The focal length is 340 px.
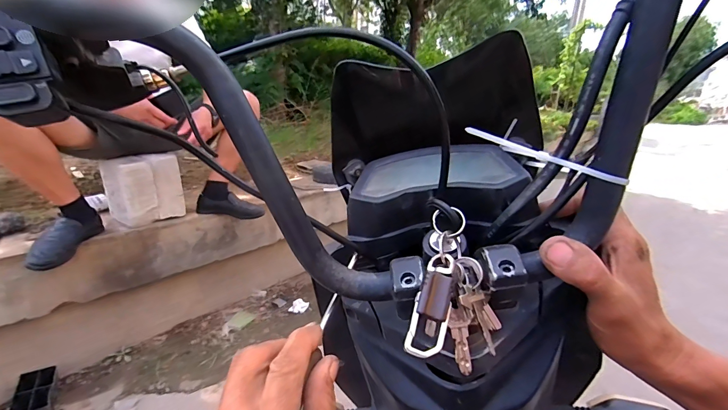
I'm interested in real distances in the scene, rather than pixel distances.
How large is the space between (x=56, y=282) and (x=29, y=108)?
4.143 feet

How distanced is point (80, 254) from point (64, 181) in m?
0.249

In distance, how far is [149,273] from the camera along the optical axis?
1299 millimetres

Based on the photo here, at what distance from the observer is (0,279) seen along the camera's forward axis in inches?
38.11

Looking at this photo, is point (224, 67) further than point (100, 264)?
No

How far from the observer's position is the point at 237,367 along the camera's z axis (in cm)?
20.5

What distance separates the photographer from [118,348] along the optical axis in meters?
1.341

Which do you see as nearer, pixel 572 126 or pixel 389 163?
pixel 572 126

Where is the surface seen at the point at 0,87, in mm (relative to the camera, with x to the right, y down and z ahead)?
(-164, -53, 155)

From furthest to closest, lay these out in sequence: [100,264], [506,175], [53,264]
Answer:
[100,264] > [53,264] > [506,175]

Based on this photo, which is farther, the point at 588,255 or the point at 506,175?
the point at 506,175

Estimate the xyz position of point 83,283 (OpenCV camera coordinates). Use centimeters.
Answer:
(-93.8, 26.0, 114.8)

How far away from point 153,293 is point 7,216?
0.553m

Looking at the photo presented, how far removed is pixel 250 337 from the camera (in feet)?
4.807

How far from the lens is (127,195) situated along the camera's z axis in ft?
3.821

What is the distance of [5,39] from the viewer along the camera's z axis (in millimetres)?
156

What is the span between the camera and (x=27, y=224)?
1.153 meters

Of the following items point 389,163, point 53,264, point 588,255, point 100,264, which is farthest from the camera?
point 100,264

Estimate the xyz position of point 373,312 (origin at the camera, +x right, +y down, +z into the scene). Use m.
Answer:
(0.008, 0.090, 0.286)

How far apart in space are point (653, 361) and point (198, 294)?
5.556 ft

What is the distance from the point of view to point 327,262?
0.841ft

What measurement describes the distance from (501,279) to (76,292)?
1.407 metres

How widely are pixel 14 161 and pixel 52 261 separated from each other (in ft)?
0.965
